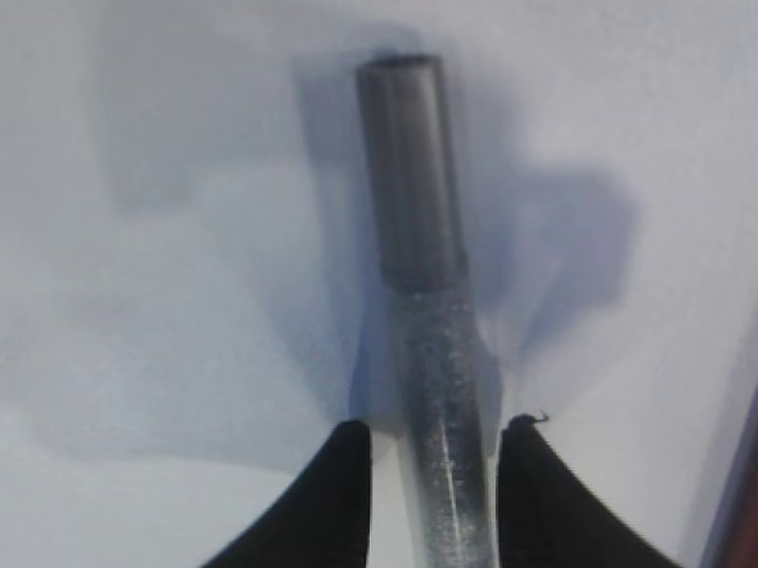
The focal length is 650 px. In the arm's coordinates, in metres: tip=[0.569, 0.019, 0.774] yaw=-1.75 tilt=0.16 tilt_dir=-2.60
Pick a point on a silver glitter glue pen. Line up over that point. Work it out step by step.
Silver glitter glue pen: pixel (430, 385)
Going straight down, the gripper lands at: (435, 467)
Offset right in the picture ≈ -0.001 m
Offset up in the picture ≈ 0.017 m
Picture right, in the arm's axes = (cos(yaw), sin(yaw)) = (cos(-1.75), sin(-1.75)) = (-0.178, -0.984)
Picture up, in the arm's axes = (-sin(yaw), cos(yaw)) = (0.984, -0.178)
Move = offset right × picture right + offset up × picture up = -0.001 × (-0.178, -0.984) + 0.017 × (0.984, -0.178) = (0.017, -0.002) m
Target = tip + move = (0.569, 0.019) + (0.017, -0.002) = (0.586, 0.017) m
Length of the move = √(0.017² + (-0.002)²) = 0.017 m
Lined up before moving (within 0.02 m)? 0.017 < 0.02, so yes
